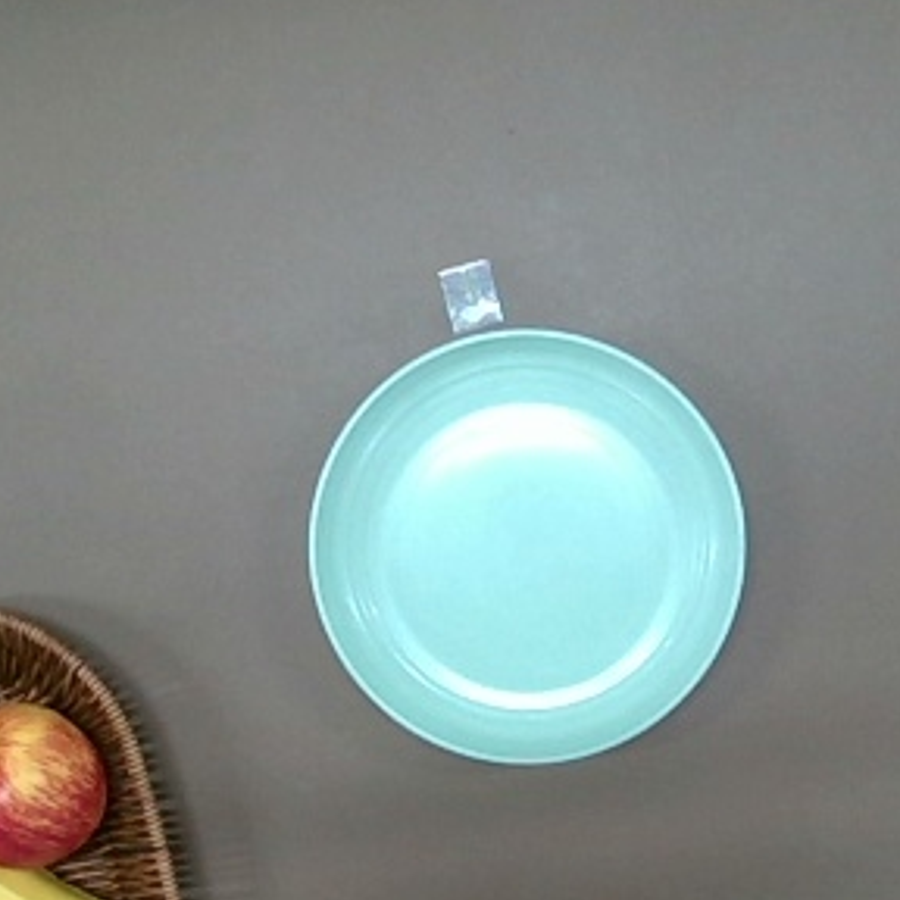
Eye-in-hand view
the small tape tag camera range: 562 millimetres
the mint-green plate z distance from camera: 568 millimetres
width (the mint-green plate): 197 millimetres
